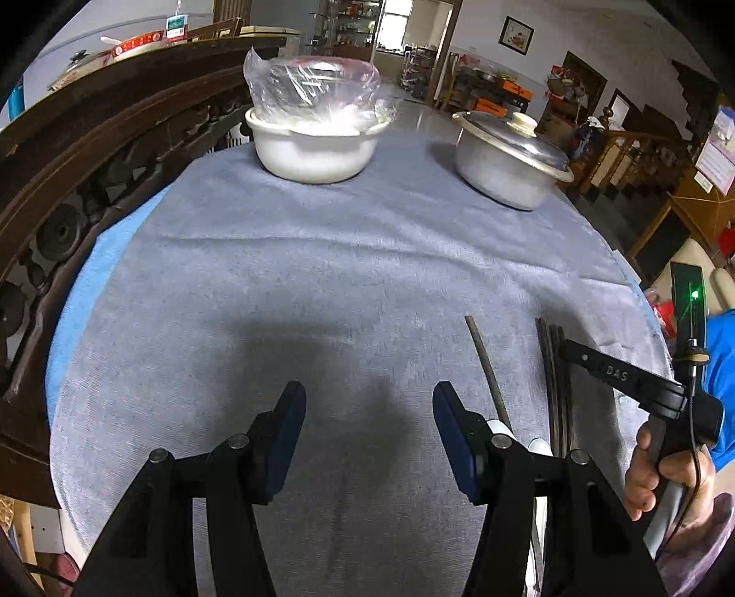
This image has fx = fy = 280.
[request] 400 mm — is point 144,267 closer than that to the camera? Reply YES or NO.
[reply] YES.
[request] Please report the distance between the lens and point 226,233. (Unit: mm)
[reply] 249 mm.
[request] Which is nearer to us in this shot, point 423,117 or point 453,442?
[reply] Point 453,442.
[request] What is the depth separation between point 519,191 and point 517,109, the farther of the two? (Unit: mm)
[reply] 2296 mm.
